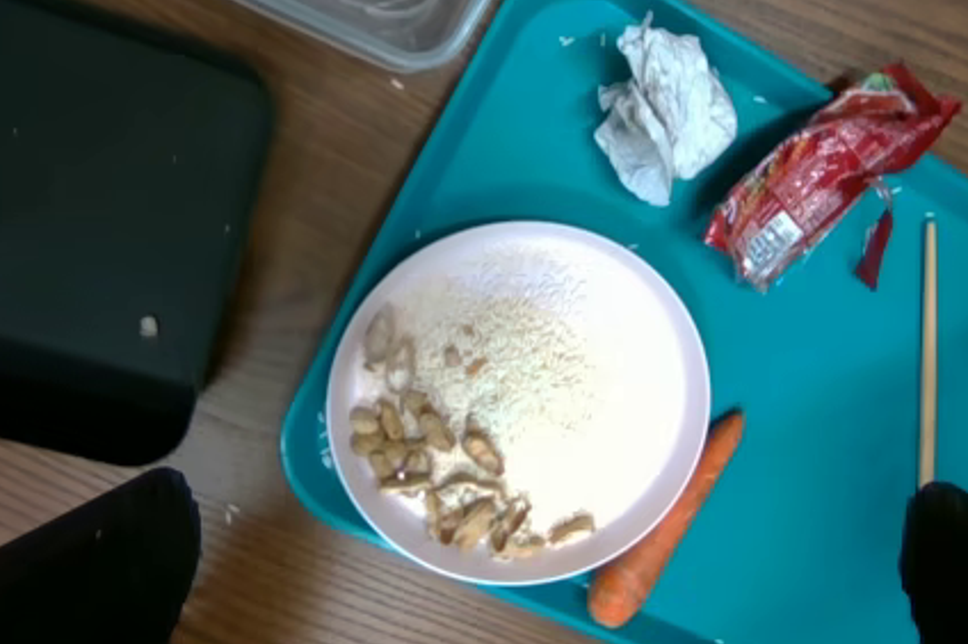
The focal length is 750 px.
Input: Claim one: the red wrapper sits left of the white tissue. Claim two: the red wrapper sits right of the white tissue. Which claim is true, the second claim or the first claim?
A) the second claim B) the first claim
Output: A
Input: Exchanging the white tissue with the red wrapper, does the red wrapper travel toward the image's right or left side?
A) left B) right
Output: A
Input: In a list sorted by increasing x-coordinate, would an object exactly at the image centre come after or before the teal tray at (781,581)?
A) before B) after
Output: A
